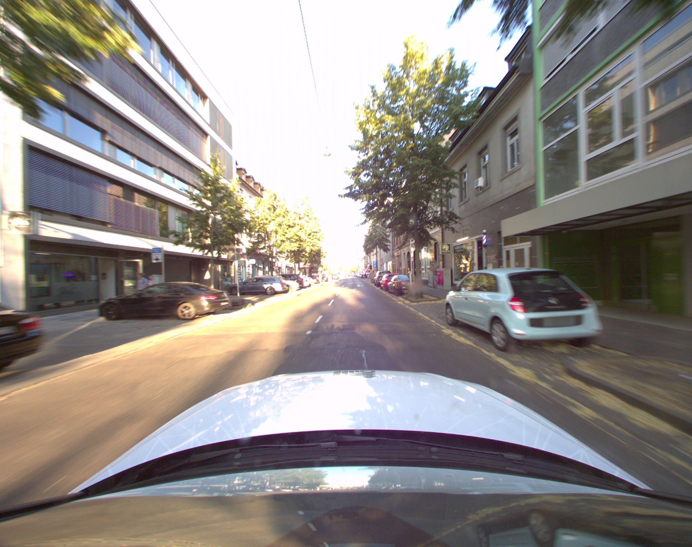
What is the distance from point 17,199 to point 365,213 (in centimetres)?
1330

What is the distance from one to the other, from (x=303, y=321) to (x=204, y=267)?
58.4ft

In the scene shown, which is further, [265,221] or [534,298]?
[265,221]

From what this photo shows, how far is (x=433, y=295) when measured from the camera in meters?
14.4

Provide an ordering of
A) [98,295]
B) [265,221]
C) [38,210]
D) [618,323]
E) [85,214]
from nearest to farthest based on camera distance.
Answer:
[618,323] < [38,210] < [85,214] < [98,295] < [265,221]

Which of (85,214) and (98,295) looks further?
(98,295)

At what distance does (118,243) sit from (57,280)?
10.7 feet

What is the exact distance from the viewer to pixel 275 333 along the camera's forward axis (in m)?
6.75

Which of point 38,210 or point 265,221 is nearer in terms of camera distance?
point 38,210

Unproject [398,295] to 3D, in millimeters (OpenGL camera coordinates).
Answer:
(3181, -1555, -17193)

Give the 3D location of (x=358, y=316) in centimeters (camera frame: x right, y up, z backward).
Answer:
(27, -157, -927)

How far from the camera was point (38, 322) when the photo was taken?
4.50 meters

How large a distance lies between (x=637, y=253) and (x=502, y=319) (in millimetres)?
8752

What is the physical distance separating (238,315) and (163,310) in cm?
263

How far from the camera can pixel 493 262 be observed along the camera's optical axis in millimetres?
12616

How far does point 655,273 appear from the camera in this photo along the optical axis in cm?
747

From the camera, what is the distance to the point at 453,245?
17348 millimetres

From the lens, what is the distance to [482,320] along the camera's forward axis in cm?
556

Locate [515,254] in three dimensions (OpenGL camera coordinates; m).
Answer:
(7.24, 0.77, -11.41)

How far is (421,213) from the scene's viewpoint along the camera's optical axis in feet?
46.4

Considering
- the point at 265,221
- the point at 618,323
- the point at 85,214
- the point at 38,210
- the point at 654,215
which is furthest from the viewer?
the point at 265,221

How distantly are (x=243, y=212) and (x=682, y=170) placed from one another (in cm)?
1355

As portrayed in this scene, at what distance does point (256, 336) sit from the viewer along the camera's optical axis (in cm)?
663
